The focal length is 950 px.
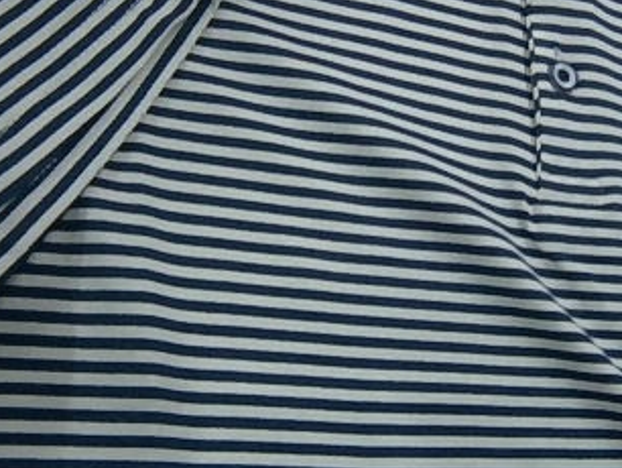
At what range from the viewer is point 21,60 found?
26.9cm

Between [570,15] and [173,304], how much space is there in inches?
6.58

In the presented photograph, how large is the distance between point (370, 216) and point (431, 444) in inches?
2.73

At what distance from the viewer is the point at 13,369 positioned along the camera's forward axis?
25.0cm

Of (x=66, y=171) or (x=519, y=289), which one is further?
(x=519, y=289)

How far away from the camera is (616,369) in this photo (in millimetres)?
285

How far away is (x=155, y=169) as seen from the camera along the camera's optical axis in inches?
10.73

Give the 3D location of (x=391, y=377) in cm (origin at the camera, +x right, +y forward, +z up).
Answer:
(2.3, 27.2, -4.1)

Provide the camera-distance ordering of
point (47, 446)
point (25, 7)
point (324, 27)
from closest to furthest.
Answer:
point (47, 446) → point (25, 7) → point (324, 27)

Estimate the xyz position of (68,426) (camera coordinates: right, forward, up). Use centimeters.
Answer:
(-6.0, 24.8, -4.8)

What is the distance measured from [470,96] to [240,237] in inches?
3.61

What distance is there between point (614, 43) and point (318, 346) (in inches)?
6.19

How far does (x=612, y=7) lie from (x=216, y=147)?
0.514 ft

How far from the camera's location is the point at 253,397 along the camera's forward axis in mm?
261

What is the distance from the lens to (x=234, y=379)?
261mm

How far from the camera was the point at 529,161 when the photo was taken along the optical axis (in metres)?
0.304

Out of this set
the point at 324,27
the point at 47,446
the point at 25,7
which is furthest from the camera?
the point at 324,27

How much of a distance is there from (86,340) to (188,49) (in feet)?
0.294

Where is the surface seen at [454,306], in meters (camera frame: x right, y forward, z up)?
(0.043, 0.284, -0.022)

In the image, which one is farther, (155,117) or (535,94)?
(535,94)

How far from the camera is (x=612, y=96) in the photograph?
0.319 m

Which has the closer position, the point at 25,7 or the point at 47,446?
the point at 47,446

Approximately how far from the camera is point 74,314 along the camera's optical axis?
0.843 feet
